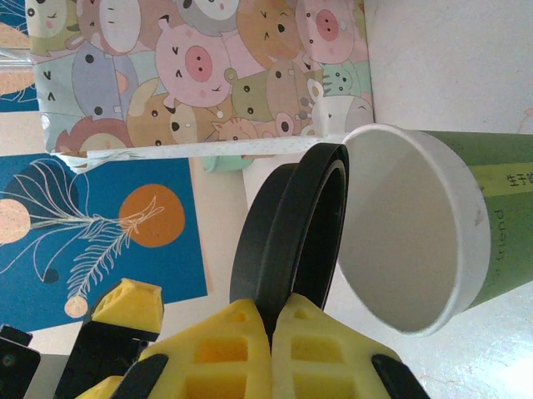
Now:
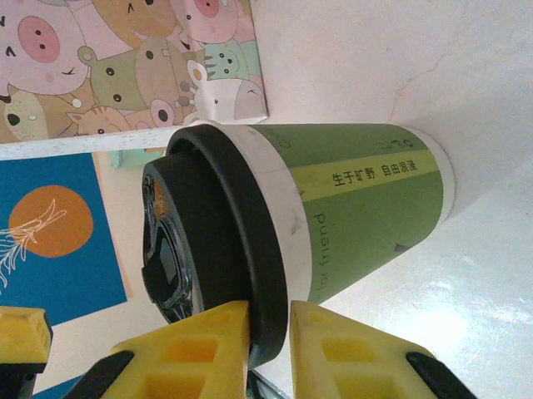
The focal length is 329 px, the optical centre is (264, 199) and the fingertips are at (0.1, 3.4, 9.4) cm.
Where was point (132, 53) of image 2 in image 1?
[265, 73]
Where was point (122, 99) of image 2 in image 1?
[253, 111]
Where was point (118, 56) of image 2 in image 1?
[254, 75]
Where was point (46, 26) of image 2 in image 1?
[204, 53]
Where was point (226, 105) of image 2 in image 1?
[339, 119]
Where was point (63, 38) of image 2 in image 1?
[215, 62]
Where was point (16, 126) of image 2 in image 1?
[176, 132]
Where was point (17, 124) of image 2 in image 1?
[177, 130]
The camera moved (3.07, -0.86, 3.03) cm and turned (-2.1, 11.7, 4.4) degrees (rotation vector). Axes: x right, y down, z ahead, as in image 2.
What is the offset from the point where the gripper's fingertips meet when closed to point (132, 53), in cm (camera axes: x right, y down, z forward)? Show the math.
Same point in image 1: (265, 73)
Lens distortion: small
Without the rotation = (265, 73) rotated by (2.1, -11.7, -4.4) degrees = (186, 59)
Disparity in x = 186 - 132 = 54 px
Pixels from centre = 186 - 264 = -78 px
Depth = (focal length * move right - pixels from centre * move ahead) / disparity = (329 * 3.07 - (-78) * 3.03) / 54 = (1010.03 - (-236.34)) / 54 = 1246.37 / 54 = 23.1 cm
Right of the camera ~ -9.4 cm
Down from the camera ~ -10.4 cm
Offset = (right, down, depth) - fingertips = (-9.4, -10.4, 23.1) - (0.1, 3.4, 9.4) = (-9.5, -13.8, 13.7) cm
Between the fingers? no
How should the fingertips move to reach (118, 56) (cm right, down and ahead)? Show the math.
Same point in image 1: (254, 75)
Lens distortion: small
Without the rotation = (254, 75) rotated by (2.1, -11.7, -4.4) degrees = (174, 61)
Disparity in x = 174 - 118 = 56 px
Pixels from centre = 174 - 264 = -90 px
Depth = (focal length * move right - pixels from centre * move ahead) / disparity = (329 * 3.07 - (-90) * 3.03) / 56 = (1010.03 - (-272.7)) / 56 = 1282.73 / 56 = 22.9 cm
Right of the camera ~ -10.3 cm
Down from the camera ~ -10.1 cm
Offset = (right, down, depth) - fingertips = (-10.3, -10.1, 22.9) - (0.1, 3.4, 9.4) = (-10.4, -13.5, 13.5) cm
Between the fingers? no
